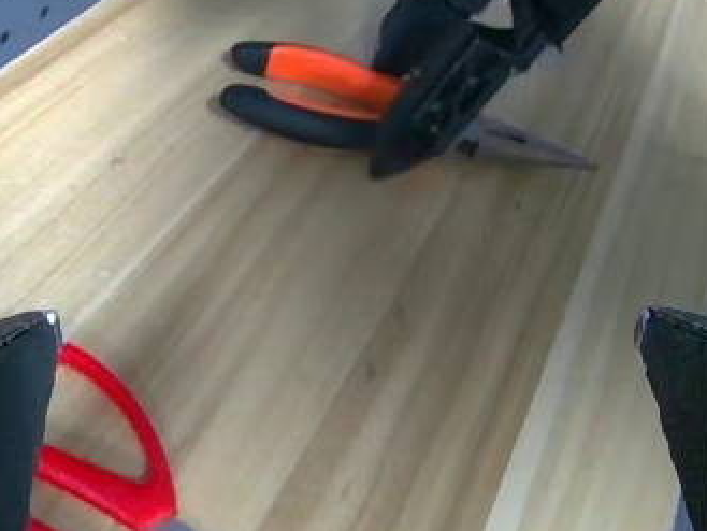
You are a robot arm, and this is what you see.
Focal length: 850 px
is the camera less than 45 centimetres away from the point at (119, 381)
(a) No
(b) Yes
(b)
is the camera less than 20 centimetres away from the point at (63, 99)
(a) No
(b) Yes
(a)
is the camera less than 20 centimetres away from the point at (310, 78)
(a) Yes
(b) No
(b)
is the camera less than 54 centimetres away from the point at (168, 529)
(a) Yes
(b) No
(a)
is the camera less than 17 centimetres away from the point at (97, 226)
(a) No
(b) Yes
(a)
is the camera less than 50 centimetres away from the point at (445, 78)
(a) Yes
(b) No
(a)
